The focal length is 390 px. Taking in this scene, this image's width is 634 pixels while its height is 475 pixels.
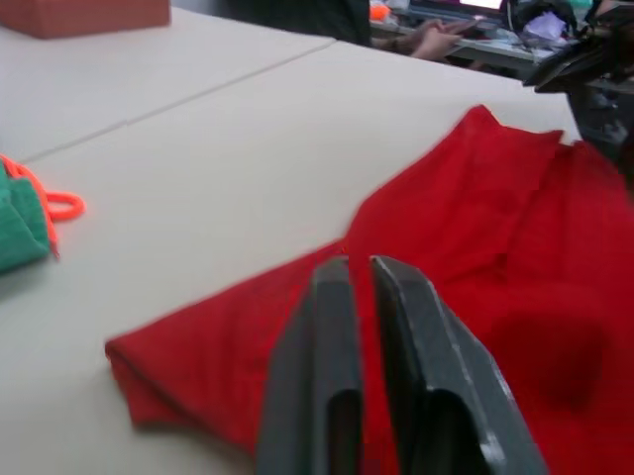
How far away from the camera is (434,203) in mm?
244

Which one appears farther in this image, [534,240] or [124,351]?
[534,240]

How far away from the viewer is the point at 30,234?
16.9 centimetres

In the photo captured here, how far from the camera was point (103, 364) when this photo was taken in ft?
0.48

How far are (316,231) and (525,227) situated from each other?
12.5 cm

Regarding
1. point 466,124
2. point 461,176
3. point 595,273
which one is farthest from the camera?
point 466,124

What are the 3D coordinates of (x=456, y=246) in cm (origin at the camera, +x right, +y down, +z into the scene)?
(7.6, 0.5, 21.0)

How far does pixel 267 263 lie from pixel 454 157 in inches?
7.49

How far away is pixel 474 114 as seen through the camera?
1.280 ft

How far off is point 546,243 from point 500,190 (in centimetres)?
5.4

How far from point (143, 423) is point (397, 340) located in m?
0.10

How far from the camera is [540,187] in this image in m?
0.27

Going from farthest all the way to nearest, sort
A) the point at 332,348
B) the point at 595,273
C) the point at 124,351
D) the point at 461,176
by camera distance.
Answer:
1. the point at 461,176
2. the point at 595,273
3. the point at 124,351
4. the point at 332,348

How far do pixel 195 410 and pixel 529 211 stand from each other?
0.22 metres

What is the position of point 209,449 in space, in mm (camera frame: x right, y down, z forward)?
(-34, 68, 125)

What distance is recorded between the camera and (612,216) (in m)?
0.25

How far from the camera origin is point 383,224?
0.728 ft

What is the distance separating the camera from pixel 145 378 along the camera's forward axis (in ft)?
0.45

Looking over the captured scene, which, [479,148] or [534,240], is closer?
[534,240]

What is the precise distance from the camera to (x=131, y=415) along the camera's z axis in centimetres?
13.1

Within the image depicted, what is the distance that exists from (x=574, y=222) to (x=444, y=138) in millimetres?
148

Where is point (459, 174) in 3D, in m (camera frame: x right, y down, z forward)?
(0.105, -0.046, 0.284)

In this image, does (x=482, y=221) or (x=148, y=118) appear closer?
(x=482, y=221)
